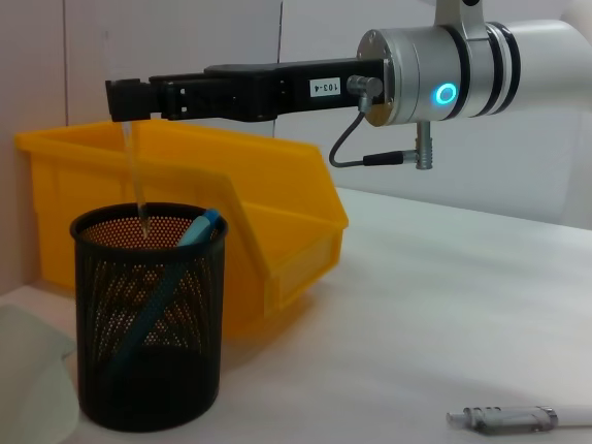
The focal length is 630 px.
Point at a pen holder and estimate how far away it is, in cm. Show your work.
Pixel: (150, 361)
Edge pixels: (76, 317), (221, 317)
Size in the image = 221 - 76 = 145 px
Actual size ≈ 7.5 cm
Depth = focal length × actual size / size in the image = 630 × 7.5 / 145 = 32.6 cm
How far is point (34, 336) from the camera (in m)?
0.327
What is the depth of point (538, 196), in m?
0.819
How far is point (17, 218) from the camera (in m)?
0.484
